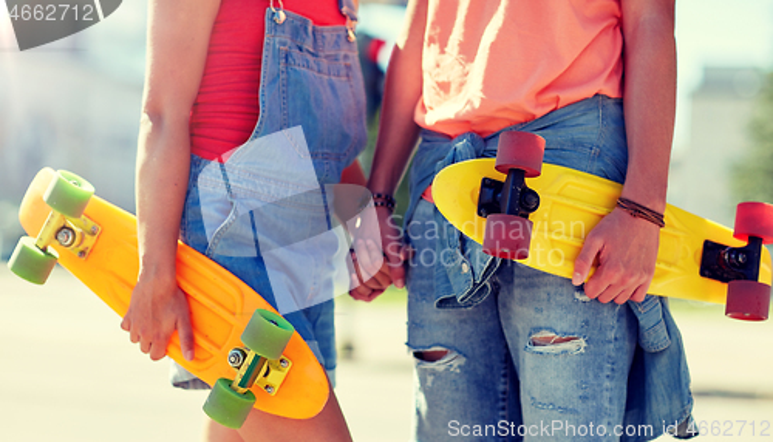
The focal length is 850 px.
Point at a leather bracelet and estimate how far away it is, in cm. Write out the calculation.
Pixel: (640, 212)
Opposite edges: (617, 200), (665, 223)
Size in pixels = √((665 - 617)² + (223 - 200)²) = 53 px
True size ≈ 7.2 cm
Distance from the camera = focal length × true size / size in pixels = 850 × 7.2 / 53 = 115.5 cm
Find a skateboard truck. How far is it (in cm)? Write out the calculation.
Pixel: (510, 197)
Opposite edges: (501, 257), (521, 132)
Size in pixels = √((521 - 501)² + (257 - 132)²) = 127 px
True size ≈ 16.6 cm
Distance from the camera = focal length × true size / size in pixels = 850 × 16.6 / 127 = 111.1 cm
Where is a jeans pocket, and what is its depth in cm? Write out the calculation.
Pixel: (325, 107)
Opposite edges: (308, 51), (337, 178)
Size in pixels = √((337 - 308)² + (178 - 51)²) = 130 px
True size ≈ 20.9 cm
Distance from the camera = focal length × true size / size in pixels = 850 × 20.9 / 130 = 136.7 cm
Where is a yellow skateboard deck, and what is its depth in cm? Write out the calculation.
Pixel: (201, 292)
Opposite edges: (28, 190), (325, 401)
Size in pixels = √((325 - 28)² + (401 - 190)²) = 364 px
True size ≈ 54.4 cm
Distance from the camera = focal length × true size / size in pixels = 850 × 54.4 / 364 = 127.0 cm
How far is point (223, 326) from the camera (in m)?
1.27
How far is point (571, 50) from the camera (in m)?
1.20
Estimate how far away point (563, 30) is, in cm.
120.6
